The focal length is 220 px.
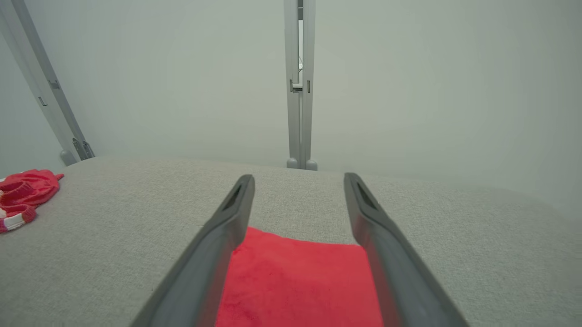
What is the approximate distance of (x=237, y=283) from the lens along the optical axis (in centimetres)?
21.7

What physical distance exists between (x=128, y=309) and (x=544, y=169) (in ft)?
3.199

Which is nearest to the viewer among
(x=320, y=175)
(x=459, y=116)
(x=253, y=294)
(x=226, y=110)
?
(x=253, y=294)

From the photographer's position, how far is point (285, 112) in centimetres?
71.5

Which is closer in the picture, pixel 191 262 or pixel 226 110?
pixel 191 262

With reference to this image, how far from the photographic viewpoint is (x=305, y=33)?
1.951ft

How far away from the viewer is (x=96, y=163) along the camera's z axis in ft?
1.738

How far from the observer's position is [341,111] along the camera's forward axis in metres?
0.669

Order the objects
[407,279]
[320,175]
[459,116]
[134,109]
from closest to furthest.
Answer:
[407,279]
[320,175]
[459,116]
[134,109]

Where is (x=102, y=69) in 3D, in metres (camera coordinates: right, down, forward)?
(-0.686, -0.340, 0.795)

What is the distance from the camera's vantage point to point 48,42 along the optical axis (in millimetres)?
778

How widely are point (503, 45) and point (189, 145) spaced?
0.985 meters

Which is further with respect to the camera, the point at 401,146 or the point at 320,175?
the point at 401,146

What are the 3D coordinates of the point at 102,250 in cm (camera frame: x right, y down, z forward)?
(-24.9, 11.7, 28.9)

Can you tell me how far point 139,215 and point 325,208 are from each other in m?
0.292

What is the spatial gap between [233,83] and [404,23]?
49.4cm

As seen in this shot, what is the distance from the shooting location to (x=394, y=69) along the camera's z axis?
58.4cm

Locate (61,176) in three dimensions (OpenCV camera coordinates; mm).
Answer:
(-498, 31, 468)

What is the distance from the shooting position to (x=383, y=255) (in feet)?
0.228

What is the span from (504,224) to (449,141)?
369 mm

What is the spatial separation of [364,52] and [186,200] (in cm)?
54.9

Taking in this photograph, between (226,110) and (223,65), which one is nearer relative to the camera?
(223,65)

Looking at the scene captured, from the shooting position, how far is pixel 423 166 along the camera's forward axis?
2.253 feet
